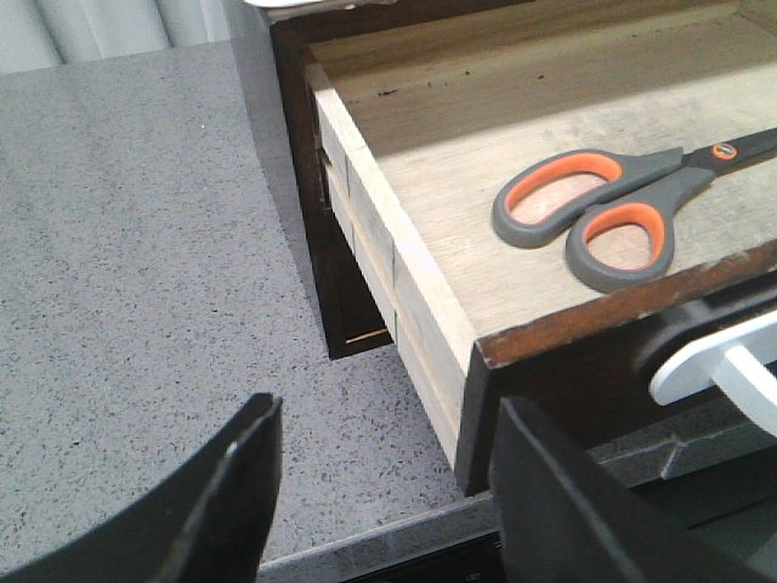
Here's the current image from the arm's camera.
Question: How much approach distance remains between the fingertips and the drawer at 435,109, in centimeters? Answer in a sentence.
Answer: The fingertips would draw level with the drawer at 435,109 after a forward move of 24 cm.

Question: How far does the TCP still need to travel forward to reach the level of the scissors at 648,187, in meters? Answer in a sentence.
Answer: The gripper's remaining advance to be level with the scissors at 648,187 is 0.17 m.

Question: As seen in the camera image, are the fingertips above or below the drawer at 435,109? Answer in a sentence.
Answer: In the camera image, the fingertips are below the drawer at 435,109.

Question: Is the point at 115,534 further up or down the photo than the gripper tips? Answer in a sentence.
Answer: In the photo, the point at 115,534 appears further down.

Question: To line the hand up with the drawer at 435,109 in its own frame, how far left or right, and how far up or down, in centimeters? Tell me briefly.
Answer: The gripper should go 3 cm right and 4 cm up.

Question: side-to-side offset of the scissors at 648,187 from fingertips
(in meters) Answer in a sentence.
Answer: Compared with the fingertips, the scissors at 648,187 sits off to the side by 0.12 m right.

